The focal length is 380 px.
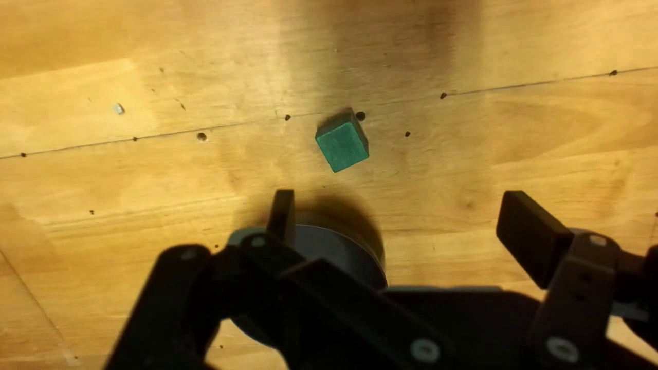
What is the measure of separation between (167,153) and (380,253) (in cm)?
24.7

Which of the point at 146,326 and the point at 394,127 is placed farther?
the point at 394,127

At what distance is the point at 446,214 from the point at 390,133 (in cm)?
10.5

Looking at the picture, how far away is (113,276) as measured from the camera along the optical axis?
45.6cm

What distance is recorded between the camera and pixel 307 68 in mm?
339

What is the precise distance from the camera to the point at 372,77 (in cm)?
33.8

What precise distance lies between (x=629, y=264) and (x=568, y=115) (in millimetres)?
274

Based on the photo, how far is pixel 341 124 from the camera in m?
0.320

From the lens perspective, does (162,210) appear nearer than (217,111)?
No

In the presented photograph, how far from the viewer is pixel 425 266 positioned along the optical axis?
0.417 m

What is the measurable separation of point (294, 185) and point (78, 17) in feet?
0.806

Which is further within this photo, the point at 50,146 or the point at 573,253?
the point at 50,146

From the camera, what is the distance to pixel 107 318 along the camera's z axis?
487 mm

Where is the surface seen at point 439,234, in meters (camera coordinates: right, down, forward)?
(0.117, 0.051, 0.399)

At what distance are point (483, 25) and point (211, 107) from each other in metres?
0.252

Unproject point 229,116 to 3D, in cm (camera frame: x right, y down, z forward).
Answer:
(-9.6, -6.6, 36.2)

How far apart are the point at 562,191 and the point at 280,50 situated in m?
0.301

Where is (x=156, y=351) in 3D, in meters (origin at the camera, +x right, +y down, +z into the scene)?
(-0.034, 0.033, 0.074)

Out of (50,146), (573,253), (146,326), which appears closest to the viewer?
(146,326)

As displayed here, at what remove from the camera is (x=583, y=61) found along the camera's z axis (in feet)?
1.051

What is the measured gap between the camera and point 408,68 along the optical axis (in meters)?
0.333

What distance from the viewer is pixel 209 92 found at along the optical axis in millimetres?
354

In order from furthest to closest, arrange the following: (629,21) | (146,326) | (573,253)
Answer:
(629,21)
(573,253)
(146,326)
